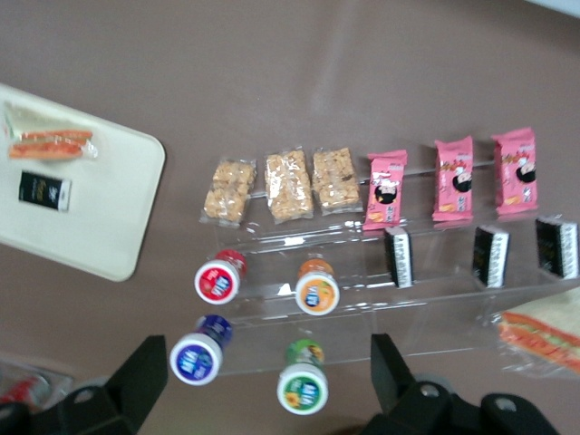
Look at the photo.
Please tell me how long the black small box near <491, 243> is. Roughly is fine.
Approx. 8 centimeters.
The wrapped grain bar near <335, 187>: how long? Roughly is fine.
Approx. 10 centimeters.
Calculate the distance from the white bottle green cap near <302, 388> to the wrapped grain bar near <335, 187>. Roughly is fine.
Approx. 29 centimeters.
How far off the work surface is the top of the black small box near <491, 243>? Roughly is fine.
Approx. 14 centimeters.
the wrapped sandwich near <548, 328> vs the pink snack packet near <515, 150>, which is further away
The pink snack packet.
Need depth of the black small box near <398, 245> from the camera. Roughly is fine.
Approx. 45 centimeters.
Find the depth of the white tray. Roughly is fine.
Approx. 62 centimeters.
